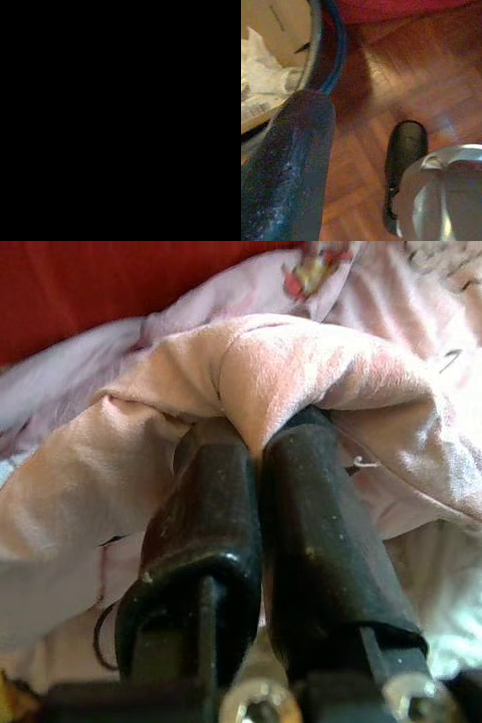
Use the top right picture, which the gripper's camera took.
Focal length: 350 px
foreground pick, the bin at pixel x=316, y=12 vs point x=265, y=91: bin at pixel x=316, y=12
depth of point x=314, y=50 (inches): 15.0
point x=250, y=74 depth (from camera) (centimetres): 49.1
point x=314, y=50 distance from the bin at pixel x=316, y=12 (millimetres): 42
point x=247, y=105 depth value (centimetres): 46.7
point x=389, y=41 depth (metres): 0.619
